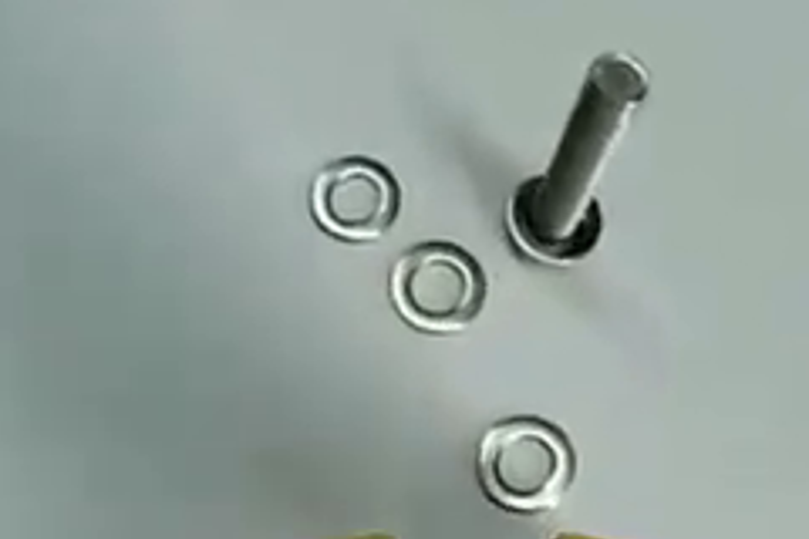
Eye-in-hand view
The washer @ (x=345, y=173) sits 6 in from the camera.
